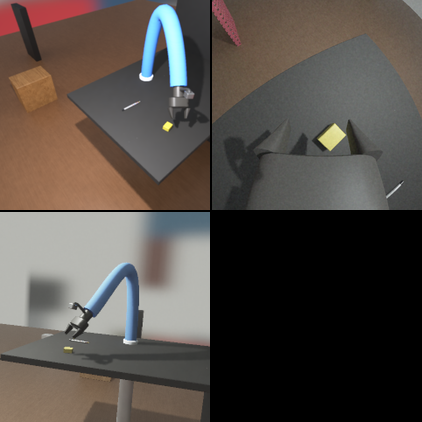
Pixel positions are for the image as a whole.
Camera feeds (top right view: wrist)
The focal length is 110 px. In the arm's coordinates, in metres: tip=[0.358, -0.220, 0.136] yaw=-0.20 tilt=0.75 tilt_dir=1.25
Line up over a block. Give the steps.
Block: at (331, 137)
Where the gripper would land if it went straight down: (313, 124)
Offset right in the image ~ 0.029 m
Offset up in the image ~ -0.022 m
Image right, in the arm's axes = (cos(yaw), sin(yaw)) = (cos(-0.20), sin(-0.20)) = (0.980, -0.199)
Image up, in the arm's axes = (-sin(yaw), cos(yaw)) = (0.199, 0.980)
Move = offset right * image right + offset up * image up = 0.029 * (0.980, -0.199) + (-0.022) * (0.199, 0.980) = (0.024, -0.027) m
Target = tip + move = (0.358, -0.220) + (0.024, -0.027) = (0.382, -0.247) m
Distance to move = sqrt(0.024**2 + (-0.027)**2) = 0.036 m
Lined up to begin with (within 0.02 m)? 0.036 >= 0.02, so no
